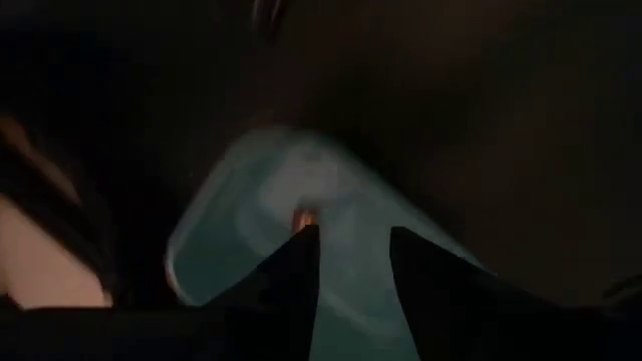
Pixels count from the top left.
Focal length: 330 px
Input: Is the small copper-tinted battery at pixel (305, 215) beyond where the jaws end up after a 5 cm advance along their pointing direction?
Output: Yes
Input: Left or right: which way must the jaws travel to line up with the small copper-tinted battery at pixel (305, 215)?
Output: Left
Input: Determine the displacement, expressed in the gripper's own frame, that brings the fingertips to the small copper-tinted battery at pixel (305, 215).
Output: Left: 2.2 cm; down: 3.6 cm; forward: 9.5 cm
